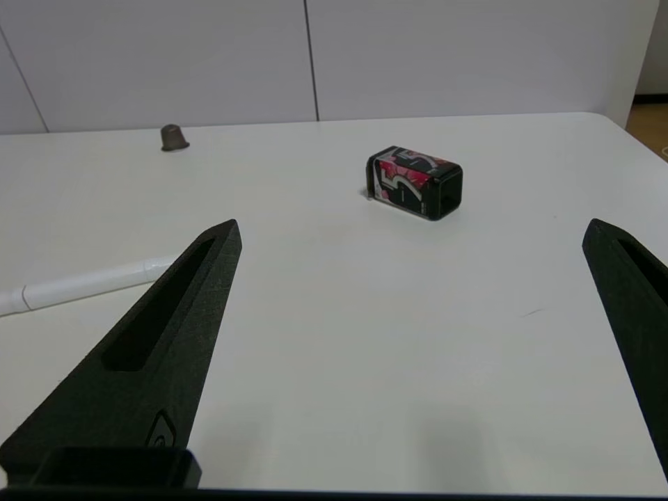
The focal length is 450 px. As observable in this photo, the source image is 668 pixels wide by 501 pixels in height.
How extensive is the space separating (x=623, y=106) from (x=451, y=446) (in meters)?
0.578

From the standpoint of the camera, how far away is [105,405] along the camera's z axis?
2.74 inches

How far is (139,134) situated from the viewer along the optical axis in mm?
658

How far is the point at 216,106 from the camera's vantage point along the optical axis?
0.651 meters

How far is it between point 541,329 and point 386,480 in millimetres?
139

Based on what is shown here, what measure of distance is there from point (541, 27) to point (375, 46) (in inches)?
8.27

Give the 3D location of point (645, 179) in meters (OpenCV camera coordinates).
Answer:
(0.311, -0.071, 0.425)

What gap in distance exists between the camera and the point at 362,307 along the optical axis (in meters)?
0.310

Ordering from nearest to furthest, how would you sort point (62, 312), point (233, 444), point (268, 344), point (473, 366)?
point (233, 444), point (473, 366), point (268, 344), point (62, 312)

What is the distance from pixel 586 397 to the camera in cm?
23.2

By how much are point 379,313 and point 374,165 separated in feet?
0.541

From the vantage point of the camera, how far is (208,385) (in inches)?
10.50

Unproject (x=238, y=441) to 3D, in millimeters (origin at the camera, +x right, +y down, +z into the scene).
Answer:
(-48, 98, 235)

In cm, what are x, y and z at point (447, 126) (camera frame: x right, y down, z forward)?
(15.1, -16.3, 58.8)

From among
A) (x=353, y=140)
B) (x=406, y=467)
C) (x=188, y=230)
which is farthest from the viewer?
(x=353, y=140)

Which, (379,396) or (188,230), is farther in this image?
(188,230)

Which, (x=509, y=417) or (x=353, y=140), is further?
(x=353, y=140)

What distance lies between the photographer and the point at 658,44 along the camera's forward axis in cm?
217.4

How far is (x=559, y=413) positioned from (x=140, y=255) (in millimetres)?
337

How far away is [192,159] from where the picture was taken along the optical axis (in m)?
0.570

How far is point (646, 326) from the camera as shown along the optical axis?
8.4cm

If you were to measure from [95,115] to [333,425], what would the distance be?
629 millimetres

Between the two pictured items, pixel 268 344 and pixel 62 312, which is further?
pixel 62 312
